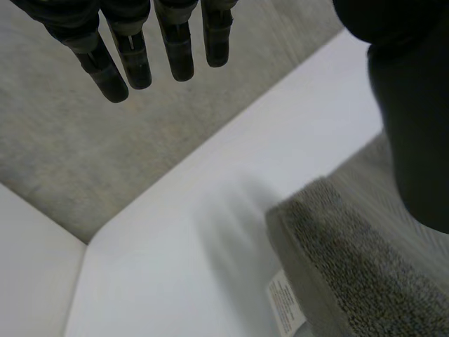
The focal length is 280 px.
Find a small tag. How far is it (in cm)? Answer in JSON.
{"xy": [290, 319], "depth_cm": 18.8}
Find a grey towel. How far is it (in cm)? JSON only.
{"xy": [367, 269], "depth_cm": 17.9}
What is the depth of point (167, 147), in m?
0.542
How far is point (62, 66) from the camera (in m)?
0.444
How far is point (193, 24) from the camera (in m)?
0.479
